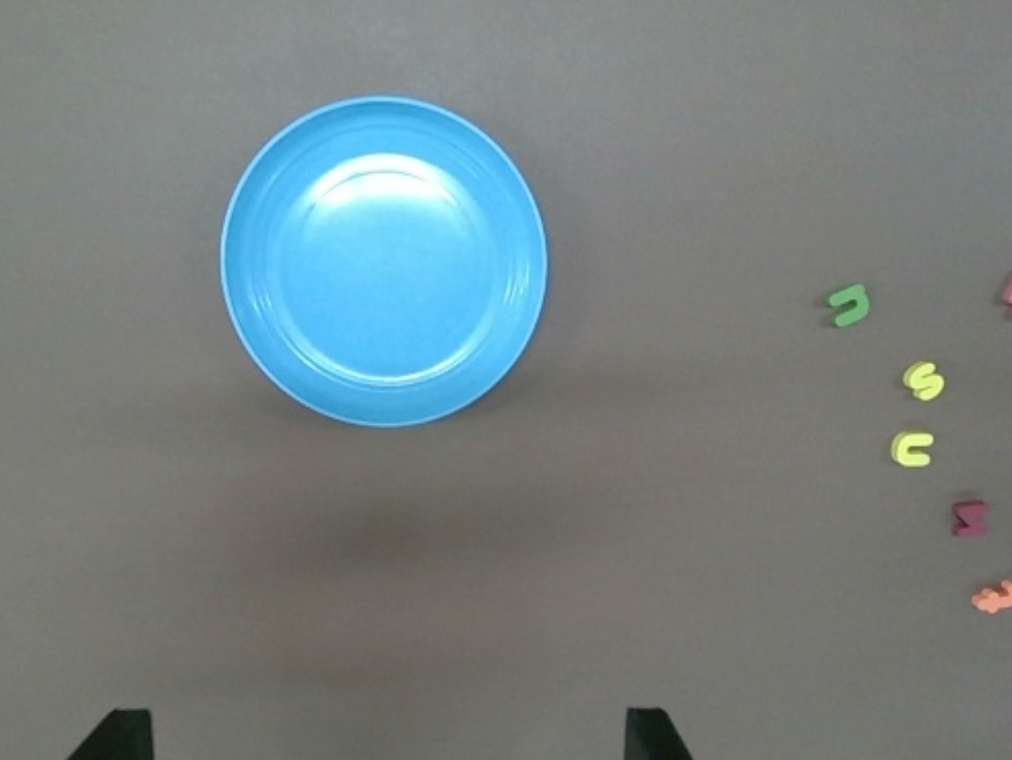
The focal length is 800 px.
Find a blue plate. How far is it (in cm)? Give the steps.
Location: (383, 248)
Edge pixels: (384, 98), (384, 424)
Apparent size = 424 - 98 = 326 px
True size ≈ 19.5 cm
Distance from the camera = focal length · true size / apparent size = 800 · 19.5 / 326 = 47.9 cm
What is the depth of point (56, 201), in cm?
49.1
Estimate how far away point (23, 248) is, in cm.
49.7
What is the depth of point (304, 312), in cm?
50.6
